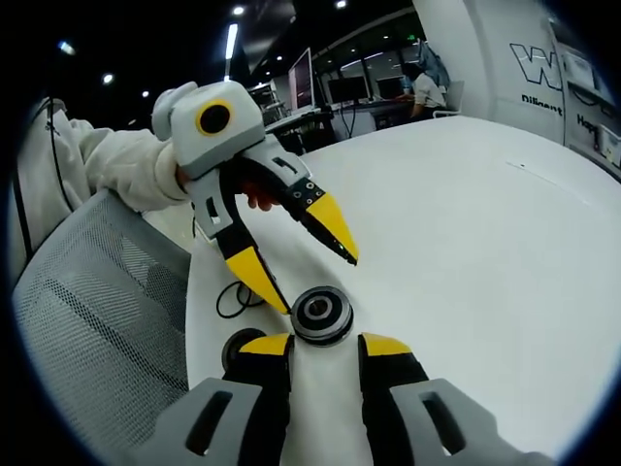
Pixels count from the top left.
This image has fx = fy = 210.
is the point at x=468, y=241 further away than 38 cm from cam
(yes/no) No.
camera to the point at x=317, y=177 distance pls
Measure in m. Roughly 0.382 m.
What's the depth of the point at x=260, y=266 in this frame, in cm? Roughly 12.0 cm.
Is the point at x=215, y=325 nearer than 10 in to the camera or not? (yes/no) Yes.
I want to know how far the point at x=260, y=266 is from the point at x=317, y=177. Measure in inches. Roughly 11.6 in.
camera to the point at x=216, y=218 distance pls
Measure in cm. Roughly 13.4 cm.
